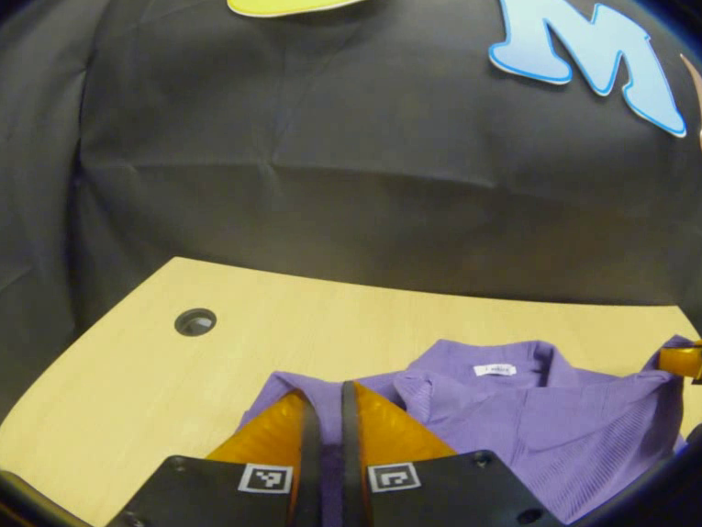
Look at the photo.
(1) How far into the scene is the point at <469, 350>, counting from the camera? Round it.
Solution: 29 centimetres
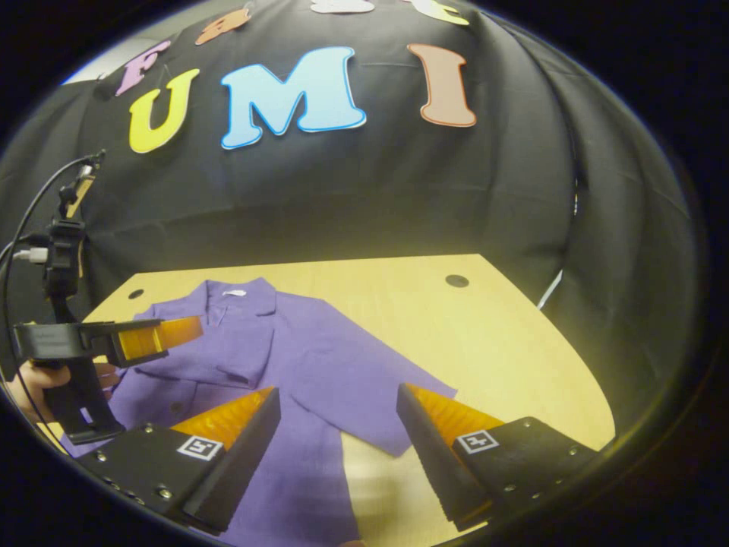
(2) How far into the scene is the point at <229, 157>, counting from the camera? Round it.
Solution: 47 centimetres
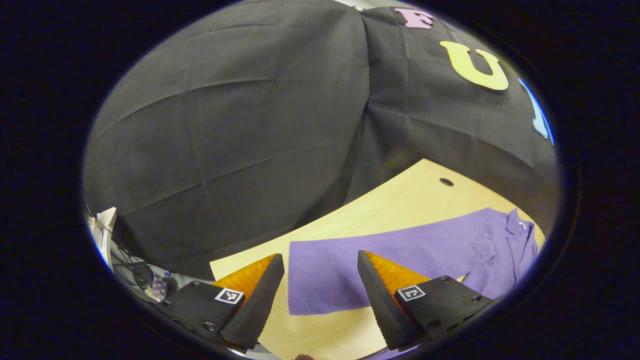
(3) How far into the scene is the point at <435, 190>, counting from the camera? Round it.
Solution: 42 centimetres
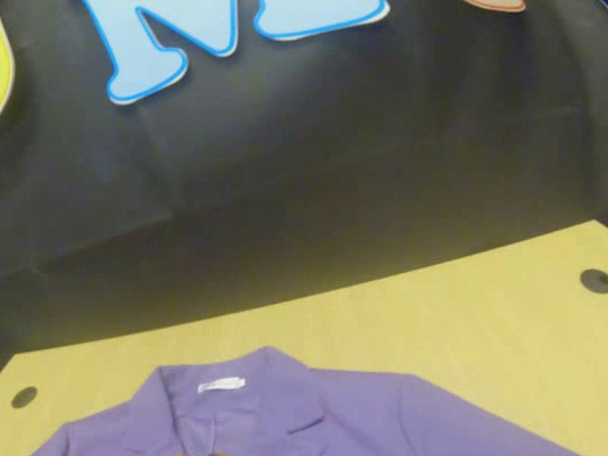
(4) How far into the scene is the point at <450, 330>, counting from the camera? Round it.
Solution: 36 centimetres
